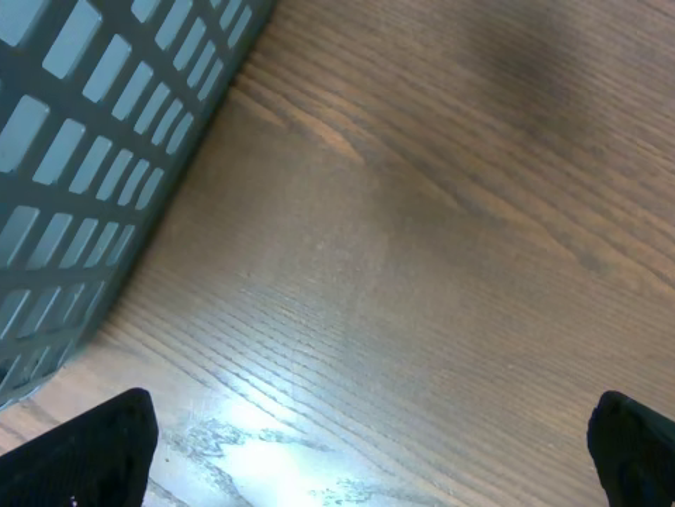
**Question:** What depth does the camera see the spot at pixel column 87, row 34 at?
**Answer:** ~160 mm

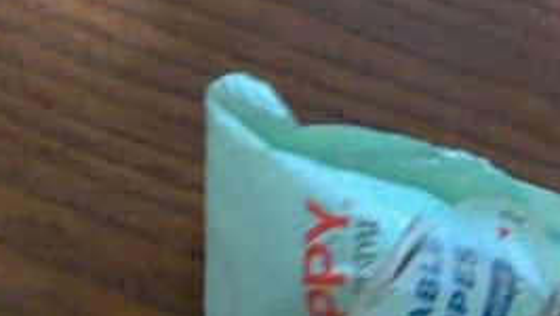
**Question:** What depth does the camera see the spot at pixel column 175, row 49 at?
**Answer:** ~138 mm

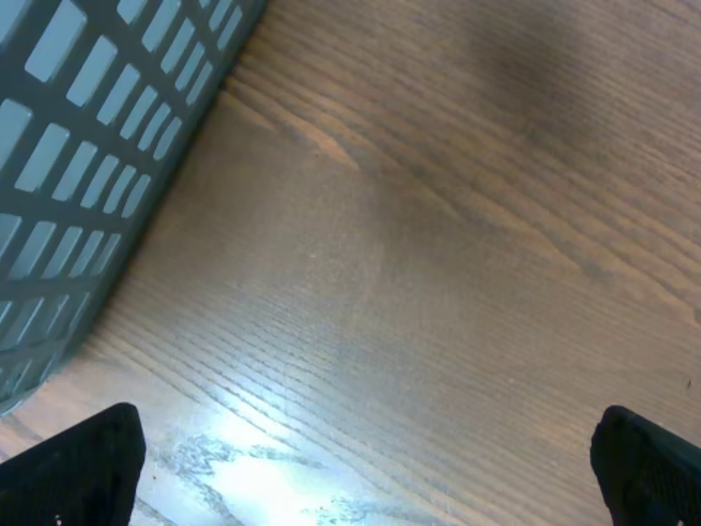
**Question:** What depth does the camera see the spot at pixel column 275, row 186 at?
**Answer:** ~317 mm

